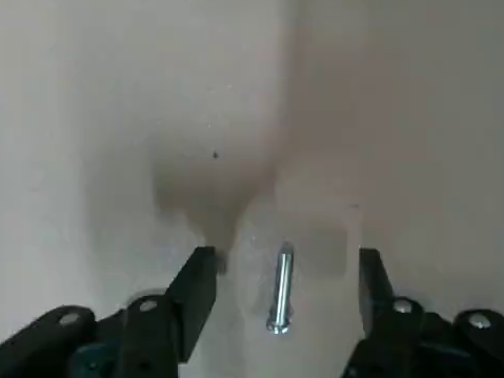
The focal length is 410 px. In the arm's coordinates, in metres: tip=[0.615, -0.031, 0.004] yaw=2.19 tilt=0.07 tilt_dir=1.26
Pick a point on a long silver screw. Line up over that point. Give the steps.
Long silver screw: at (280, 290)
Going straight down, the gripper lands at: (289, 254)
Offset right in the image ~ -0.004 m
Offset up in the image ~ -0.016 m
Image right, in the arm's axes = (cos(yaw), sin(yaw)) = (cos(2.19), sin(2.19)) = (-0.580, 0.814)
Image up, in the arm's axes = (-sin(yaw), cos(yaw)) = (-0.814, -0.580)
Move = offset right * image right + offset up * image up = -0.004 * (-0.580, 0.814) + (-0.016) * (-0.814, -0.580) = (0.015, 0.006) m
Goal = tip + move = (0.615, -0.031) + (0.015, 0.006) = (0.630, -0.025) m
Distance to move = sqrt(0.015**2 + 0.006**2) = 0.016 m
Lined up to begin with (within 0.02 m)? 0.016 < 0.02, so yes
